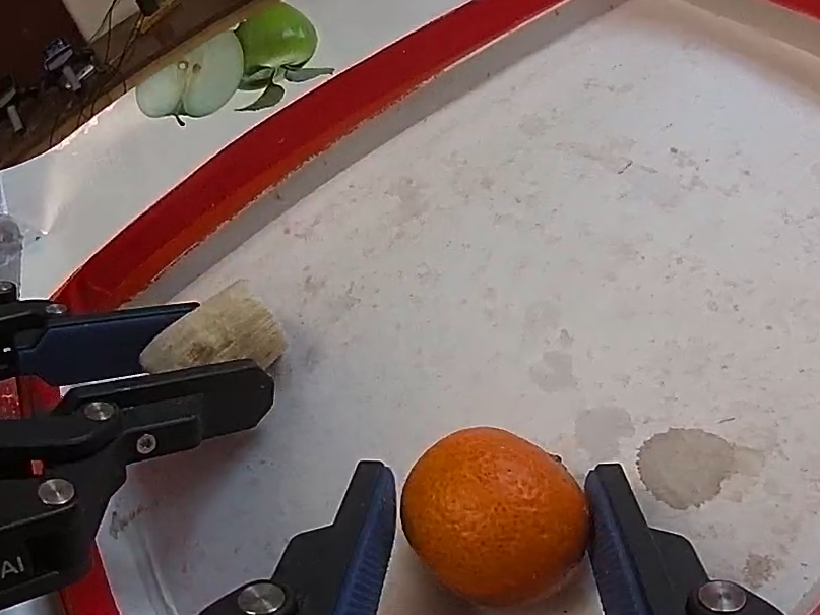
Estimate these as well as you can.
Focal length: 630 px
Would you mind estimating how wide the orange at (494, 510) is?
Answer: Maybe 3.5 cm.
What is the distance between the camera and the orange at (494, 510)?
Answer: That's 10.5 cm.
